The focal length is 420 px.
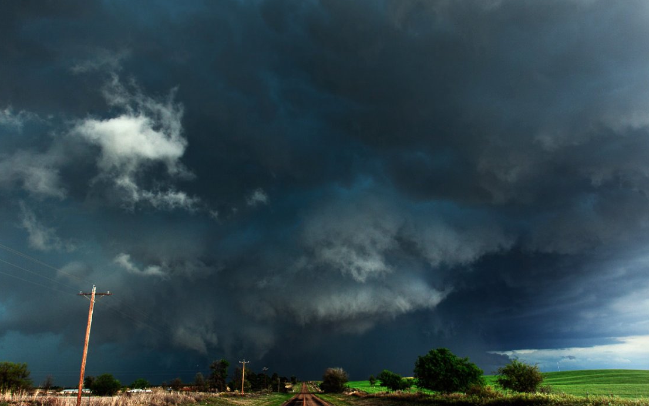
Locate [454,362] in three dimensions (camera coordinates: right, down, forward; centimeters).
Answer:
(1911, 2458, 6019)

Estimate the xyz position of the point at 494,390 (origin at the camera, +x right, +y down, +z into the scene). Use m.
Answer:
(20.26, 23.27, 48.54)

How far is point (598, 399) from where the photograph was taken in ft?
93.0

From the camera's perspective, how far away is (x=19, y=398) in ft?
78.1

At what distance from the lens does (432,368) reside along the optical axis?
201 ft

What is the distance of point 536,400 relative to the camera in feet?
112

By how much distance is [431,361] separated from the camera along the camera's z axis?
62807mm

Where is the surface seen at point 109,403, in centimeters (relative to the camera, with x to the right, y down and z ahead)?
(-1697, 1625, 3072)

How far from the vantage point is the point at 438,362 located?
61.5 m

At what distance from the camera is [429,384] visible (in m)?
61.1

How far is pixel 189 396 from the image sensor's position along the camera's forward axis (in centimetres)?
5428

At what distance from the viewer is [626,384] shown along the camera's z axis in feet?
231

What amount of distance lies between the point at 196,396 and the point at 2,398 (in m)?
41.4
